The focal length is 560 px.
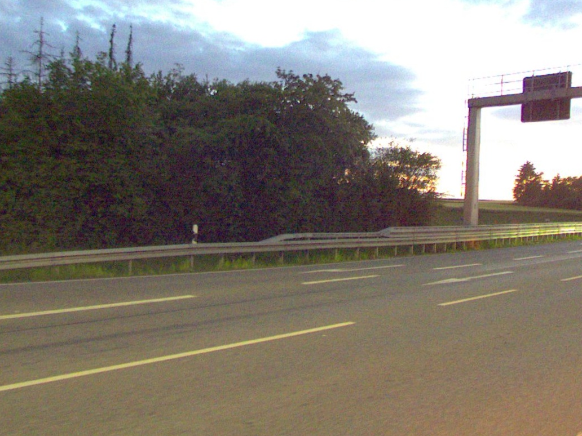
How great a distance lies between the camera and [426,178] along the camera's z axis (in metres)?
31.3

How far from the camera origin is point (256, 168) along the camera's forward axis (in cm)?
2260

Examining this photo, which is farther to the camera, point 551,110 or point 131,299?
point 551,110

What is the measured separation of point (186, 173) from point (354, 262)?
684 centimetres

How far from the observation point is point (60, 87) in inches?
657

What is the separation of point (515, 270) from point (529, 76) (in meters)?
16.5

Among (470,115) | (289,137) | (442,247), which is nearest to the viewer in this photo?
(289,137)

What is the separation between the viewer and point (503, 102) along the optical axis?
99.0 feet

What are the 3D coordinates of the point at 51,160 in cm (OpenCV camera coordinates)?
(-763, -175, 1713)

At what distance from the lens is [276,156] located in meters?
23.5

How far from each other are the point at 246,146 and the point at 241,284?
36.5 feet

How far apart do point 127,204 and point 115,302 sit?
9.56 m

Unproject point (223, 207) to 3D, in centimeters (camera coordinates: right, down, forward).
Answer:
(-267, -40, 2172)

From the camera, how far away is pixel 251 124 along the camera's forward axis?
866 inches

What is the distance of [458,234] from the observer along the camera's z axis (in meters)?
27.7

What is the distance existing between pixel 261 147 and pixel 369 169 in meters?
7.09

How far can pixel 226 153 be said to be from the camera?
2217 centimetres

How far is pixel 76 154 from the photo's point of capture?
1817 cm

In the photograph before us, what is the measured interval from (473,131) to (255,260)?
1705cm

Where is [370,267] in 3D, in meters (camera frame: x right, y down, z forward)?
(2.34, 1.41, 17.01)

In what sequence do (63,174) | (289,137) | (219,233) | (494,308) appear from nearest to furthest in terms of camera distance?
(494,308), (63,174), (219,233), (289,137)

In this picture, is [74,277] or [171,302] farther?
[74,277]

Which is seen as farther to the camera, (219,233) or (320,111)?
(320,111)
